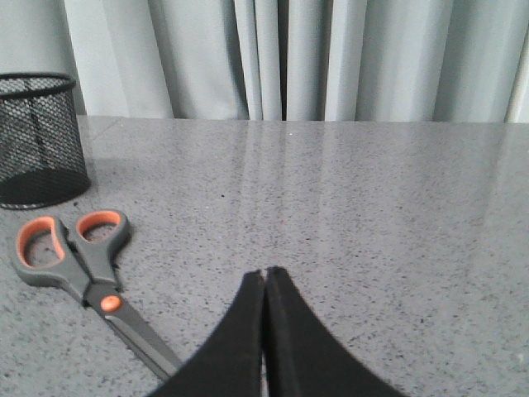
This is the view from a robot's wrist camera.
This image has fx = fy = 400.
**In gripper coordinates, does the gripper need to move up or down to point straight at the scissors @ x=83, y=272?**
down

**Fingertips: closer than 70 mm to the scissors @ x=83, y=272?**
no

